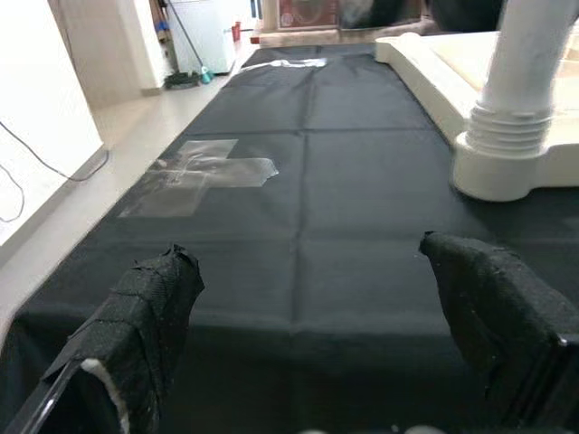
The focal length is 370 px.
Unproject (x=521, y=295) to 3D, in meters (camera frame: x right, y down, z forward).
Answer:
(0.043, 0.014, 0.068)

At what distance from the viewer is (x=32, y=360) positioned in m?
0.206

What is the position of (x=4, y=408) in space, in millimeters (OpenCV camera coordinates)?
(-159, 105, 201)

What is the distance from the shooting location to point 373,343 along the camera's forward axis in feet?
0.592

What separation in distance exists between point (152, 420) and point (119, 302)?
1.01 inches

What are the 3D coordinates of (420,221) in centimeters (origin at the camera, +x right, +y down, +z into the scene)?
(8.9, 0.3, 25.6)

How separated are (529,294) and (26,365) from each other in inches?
9.85

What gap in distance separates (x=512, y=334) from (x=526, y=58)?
0.728 ft

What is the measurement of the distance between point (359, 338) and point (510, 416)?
11.6 cm

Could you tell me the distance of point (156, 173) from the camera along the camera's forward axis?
34.6cm

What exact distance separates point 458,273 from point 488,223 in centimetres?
18.6

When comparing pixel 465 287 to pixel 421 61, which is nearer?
pixel 465 287

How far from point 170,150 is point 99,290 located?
0.210 m

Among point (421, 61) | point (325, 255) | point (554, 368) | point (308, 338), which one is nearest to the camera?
point (554, 368)

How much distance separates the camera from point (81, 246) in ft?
0.834

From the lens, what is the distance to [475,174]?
26.4 cm

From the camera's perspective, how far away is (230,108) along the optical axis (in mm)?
498

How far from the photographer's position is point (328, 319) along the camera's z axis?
0.190 m

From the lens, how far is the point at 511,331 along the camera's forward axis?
68mm

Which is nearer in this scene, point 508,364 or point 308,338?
point 508,364

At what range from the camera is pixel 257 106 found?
19.60 inches

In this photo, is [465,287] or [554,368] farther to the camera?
[465,287]

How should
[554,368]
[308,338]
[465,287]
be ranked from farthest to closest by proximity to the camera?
[308,338] → [465,287] → [554,368]
